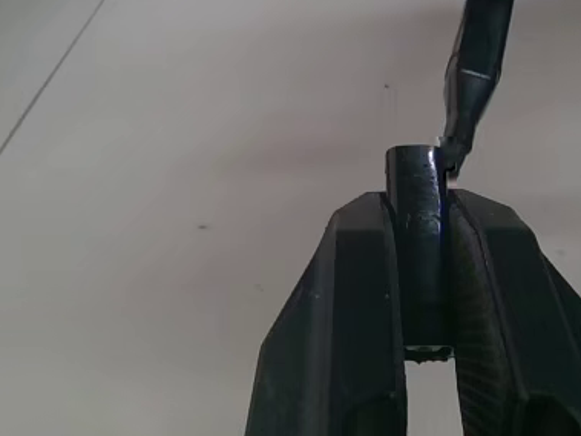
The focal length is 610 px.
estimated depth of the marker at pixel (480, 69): 10.7 centimeters
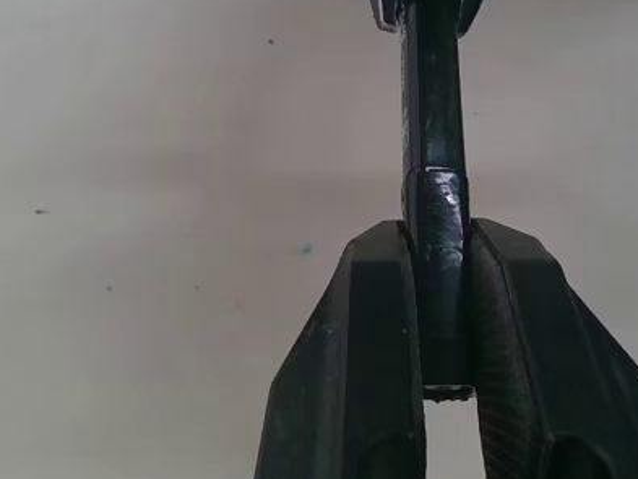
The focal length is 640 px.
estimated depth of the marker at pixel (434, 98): 10.0 centimeters
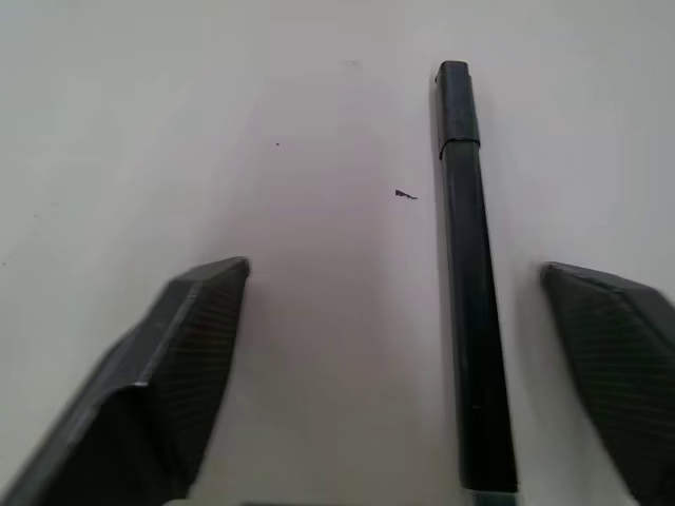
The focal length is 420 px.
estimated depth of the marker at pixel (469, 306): 9.5 centimeters
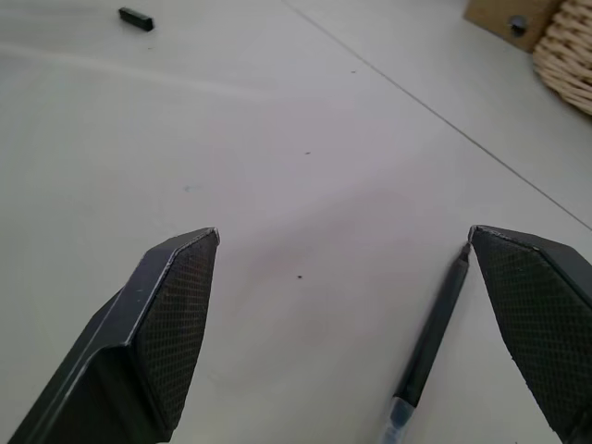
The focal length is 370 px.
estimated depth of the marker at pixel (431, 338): 17.4 centimeters
